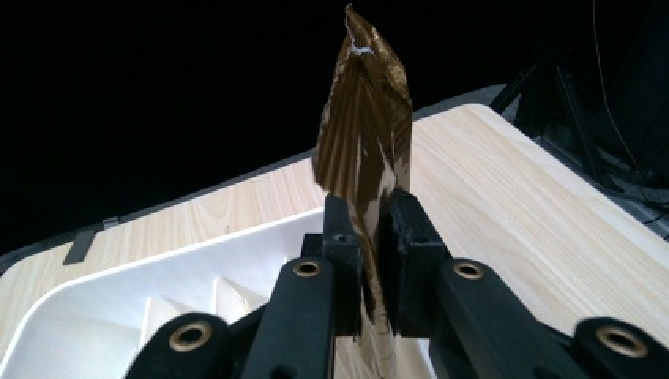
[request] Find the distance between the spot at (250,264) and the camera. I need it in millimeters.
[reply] 255 mm
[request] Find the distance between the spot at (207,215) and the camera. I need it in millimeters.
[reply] 390 mm
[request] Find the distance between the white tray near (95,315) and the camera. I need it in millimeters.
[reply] 251 mm
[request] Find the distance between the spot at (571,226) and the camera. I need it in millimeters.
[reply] 297 mm
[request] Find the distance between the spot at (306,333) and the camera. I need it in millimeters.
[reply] 54 mm
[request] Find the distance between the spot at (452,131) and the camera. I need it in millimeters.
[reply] 411 mm
